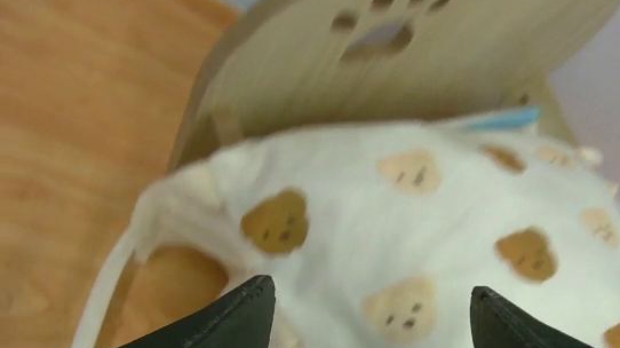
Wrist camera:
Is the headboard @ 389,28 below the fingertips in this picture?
no
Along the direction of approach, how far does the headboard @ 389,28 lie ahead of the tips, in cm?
20.2
